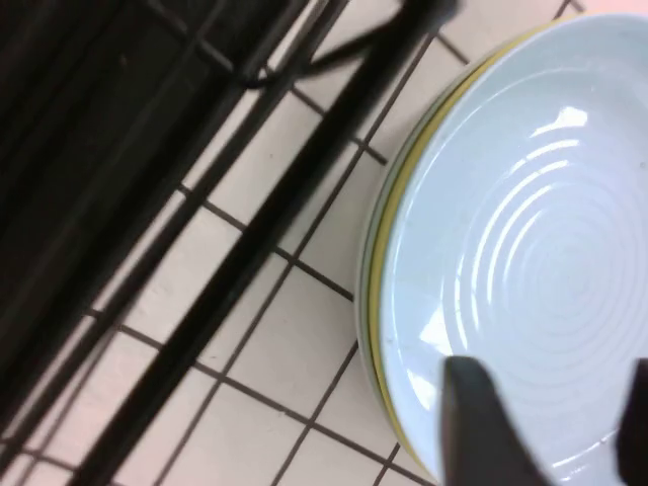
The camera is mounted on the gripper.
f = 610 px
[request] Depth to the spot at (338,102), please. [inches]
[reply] About 9.2 in.
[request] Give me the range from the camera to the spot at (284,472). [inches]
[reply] About 9.5 in.
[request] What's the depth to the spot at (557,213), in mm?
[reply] About 249 mm.
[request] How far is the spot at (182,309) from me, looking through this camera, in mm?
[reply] About 222 mm.
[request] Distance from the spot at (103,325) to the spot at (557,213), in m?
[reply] About 0.178 m.
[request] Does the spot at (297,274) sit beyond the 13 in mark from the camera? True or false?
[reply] False.
